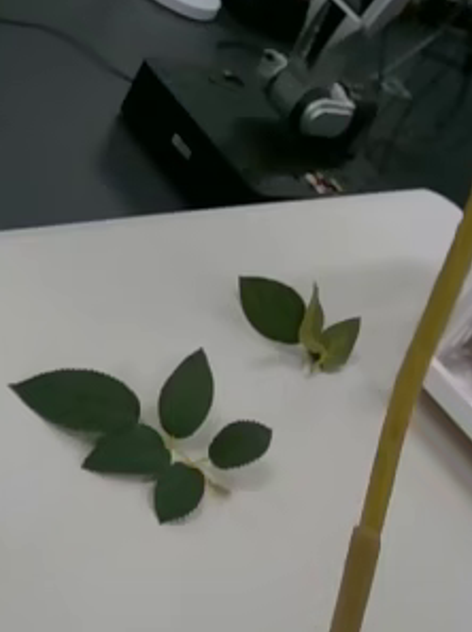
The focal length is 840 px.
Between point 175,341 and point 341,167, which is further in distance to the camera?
point 341,167

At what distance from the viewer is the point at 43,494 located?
0.43m

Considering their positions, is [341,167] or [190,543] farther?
[341,167]

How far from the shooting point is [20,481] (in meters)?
0.43

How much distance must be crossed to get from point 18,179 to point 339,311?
1489 mm

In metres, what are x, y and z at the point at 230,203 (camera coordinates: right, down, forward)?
(-0.016, -0.294, 2.280)

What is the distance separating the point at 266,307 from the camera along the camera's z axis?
0.66m

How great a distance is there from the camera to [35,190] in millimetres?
2063

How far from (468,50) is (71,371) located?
4.56 metres

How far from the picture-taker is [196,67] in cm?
263.7

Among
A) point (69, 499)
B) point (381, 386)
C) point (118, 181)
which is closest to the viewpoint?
point (69, 499)

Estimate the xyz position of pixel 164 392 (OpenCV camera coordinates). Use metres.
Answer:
(-0.044, 0.048, 0.509)

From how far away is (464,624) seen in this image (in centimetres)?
52.7

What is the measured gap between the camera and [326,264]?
0.79 metres

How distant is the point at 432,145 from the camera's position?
3847 millimetres

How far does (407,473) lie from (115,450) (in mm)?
246

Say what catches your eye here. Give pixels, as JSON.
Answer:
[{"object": "stem", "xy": [432, 316]}]

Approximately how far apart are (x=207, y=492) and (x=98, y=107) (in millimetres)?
2204
